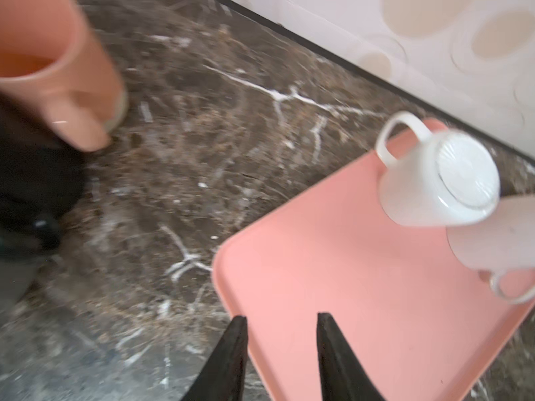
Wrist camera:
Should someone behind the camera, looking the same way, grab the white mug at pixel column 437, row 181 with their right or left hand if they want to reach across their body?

left

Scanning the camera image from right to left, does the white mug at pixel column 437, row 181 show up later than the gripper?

no

